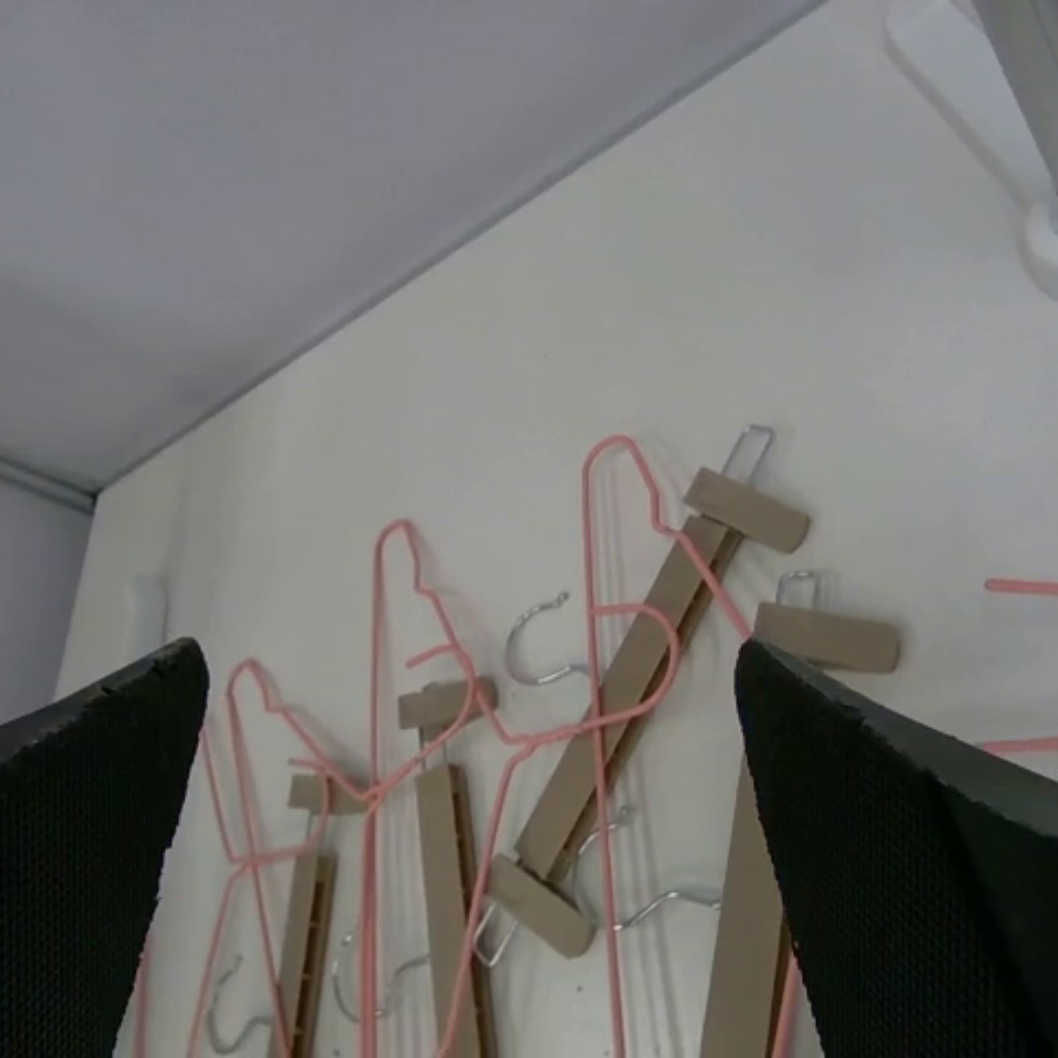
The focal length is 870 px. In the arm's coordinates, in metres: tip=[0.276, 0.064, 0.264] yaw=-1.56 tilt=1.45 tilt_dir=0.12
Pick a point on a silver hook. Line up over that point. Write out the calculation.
Silver hook: at (569, 671)
Going straight down, the gripper lands at: (923, 858)
Offset right in the picture ≈ -0.150 m
Offset up in the picture ≈ 0.111 m
Picture right, in the arm's axes = (cos(yaw), sin(yaw)) = (cos(-1.56), sin(-1.56)) = (0.011, -1.000)
Picture up, in the arm's axes = (-sin(yaw), cos(yaw)) = (1.000, 0.011)
Move = offset right × picture right + offset up × picture up = -0.150 × (0.011, -1.000) + 0.111 × (1.000, 0.011) = (0.109, 0.151) m
New position = tip + move = (0.276, 0.064) + (0.109, 0.151) = (0.385, 0.215) m
Length of the move = √(0.109² + 0.151²) = 0.186 m
Lined up to begin with (within 0.02 m)? 0.186 ≥ 0.02, so no
